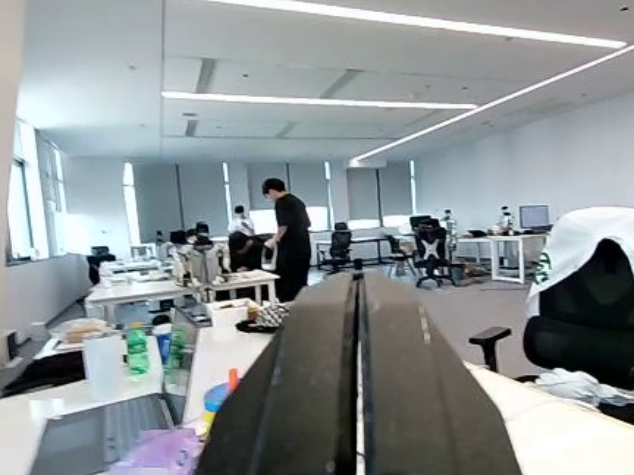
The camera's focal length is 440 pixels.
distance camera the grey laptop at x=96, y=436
It's about 37.1 inches away.
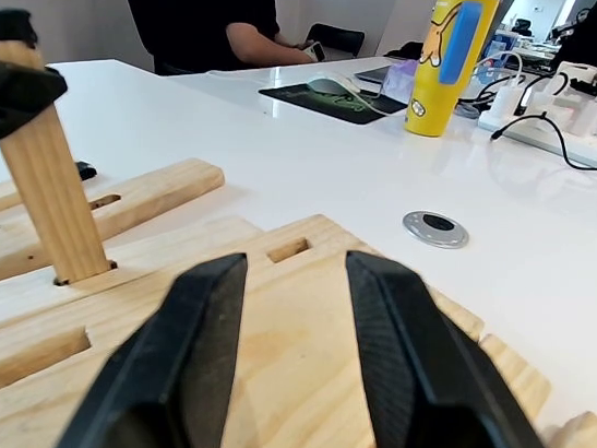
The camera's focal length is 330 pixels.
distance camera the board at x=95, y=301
It's about 6.2 inches away.
